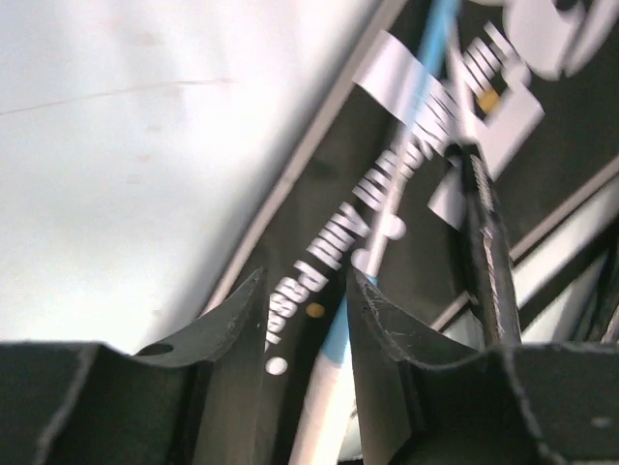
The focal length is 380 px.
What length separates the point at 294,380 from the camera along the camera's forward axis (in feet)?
0.718

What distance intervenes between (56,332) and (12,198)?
71 mm

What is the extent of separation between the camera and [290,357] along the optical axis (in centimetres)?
21.5

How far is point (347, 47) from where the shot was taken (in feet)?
0.616

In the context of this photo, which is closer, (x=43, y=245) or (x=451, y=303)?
(x=43, y=245)

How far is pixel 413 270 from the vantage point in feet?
0.721

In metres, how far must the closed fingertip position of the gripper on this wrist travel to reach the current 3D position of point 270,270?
0.053

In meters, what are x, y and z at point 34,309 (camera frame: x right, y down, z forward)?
(-0.141, 0.038, 0.189)

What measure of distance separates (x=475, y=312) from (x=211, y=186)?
17.3cm

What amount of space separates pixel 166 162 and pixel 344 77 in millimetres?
96

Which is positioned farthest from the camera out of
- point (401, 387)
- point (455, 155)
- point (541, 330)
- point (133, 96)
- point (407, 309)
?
point (541, 330)

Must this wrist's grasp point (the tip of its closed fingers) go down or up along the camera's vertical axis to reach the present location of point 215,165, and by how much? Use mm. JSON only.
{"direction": "up", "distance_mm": 53}

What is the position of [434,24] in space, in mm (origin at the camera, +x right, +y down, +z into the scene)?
(59, -102, 182)

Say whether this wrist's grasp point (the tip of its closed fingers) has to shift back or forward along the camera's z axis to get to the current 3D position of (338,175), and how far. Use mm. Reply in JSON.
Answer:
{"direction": "forward", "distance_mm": 46}

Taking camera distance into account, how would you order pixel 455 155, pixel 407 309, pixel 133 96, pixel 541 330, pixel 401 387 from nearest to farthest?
1. pixel 401 387
2. pixel 133 96
3. pixel 455 155
4. pixel 407 309
5. pixel 541 330

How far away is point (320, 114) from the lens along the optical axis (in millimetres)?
185

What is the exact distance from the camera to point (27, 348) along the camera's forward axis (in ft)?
0.115

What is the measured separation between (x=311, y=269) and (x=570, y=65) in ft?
0.598

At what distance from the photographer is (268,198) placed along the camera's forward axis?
198 mm

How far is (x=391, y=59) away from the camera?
0.184 metres

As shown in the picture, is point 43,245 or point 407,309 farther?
point 407,309

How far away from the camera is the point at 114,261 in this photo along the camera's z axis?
0.192 meters

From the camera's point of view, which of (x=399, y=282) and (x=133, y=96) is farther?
(x=399, y=282)

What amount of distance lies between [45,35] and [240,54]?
82mm

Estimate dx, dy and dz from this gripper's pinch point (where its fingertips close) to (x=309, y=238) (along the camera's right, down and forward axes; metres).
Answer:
(0.000, -0.016, 0.051)

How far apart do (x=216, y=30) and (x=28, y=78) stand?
8.5 centimetres

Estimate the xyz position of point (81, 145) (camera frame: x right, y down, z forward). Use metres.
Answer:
(-0.108, -0.042, 0.175)
